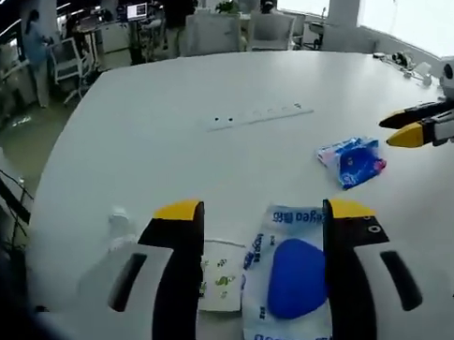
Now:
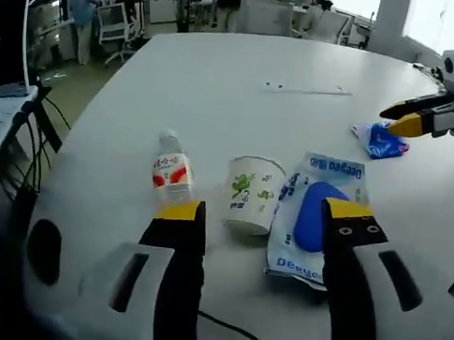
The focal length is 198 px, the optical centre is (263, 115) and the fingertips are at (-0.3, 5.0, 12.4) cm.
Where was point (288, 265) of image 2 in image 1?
out of view
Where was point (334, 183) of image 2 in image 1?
[305, 236]
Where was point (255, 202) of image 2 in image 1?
[214, 291]
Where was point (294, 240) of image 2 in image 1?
[269, 312]
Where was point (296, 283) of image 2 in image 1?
out of view
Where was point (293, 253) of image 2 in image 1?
[271, 326]
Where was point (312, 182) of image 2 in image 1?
[279, 241]
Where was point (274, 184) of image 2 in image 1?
[233, 264]
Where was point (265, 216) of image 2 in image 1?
[229, 301]
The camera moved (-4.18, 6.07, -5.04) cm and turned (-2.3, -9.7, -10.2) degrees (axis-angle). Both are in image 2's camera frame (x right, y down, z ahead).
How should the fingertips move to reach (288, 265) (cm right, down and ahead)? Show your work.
Match in image 1: out of view, so can't triangulate
Depth by eye: about 14.7 cm
Right of the camera: about 2.3 cm
Down from the camera: about 14.2 cm
Offset = (right, down, depth) - fingertips = (2.3, 14.2, 14.7) - (-0.3, 5.0, 12.4) = (2.6, 9.2, 2.3) cm
If I closed now, would that point be between the fingertips? no
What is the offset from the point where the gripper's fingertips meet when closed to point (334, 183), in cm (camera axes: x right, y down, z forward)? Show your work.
Match in image 1: (305, 236)
Lens distortion: too large to triangulate
Depth by eye: about 27.3 cm
Right of the camera: about 10.7 cm
Down from the camera: about 10.2 cm
Offset = (right, down, depth) - fingertips = (10.7, 10.2, 27.3) - (-0.3, 5.0, 12.4) = (11.0, 5.2, 14.9) cm
If I closed now, would that point be between the fingertips? no
